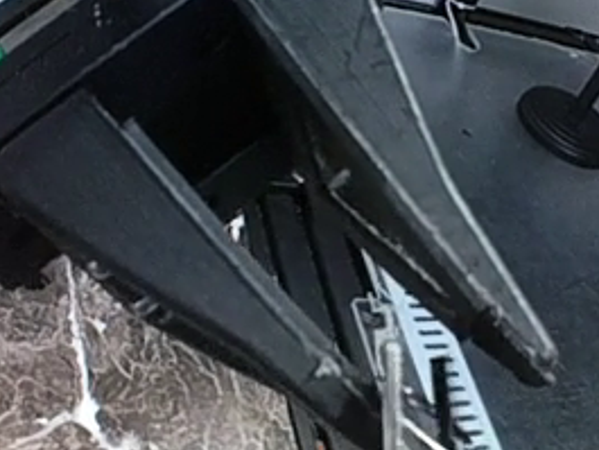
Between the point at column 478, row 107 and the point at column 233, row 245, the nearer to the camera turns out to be the point at column 233, row 245.
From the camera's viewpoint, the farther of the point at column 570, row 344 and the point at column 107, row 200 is the point at column 570, row 344.
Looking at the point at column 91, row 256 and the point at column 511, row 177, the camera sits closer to the point at column 91, row 256.
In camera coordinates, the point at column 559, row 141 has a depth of 712mm.
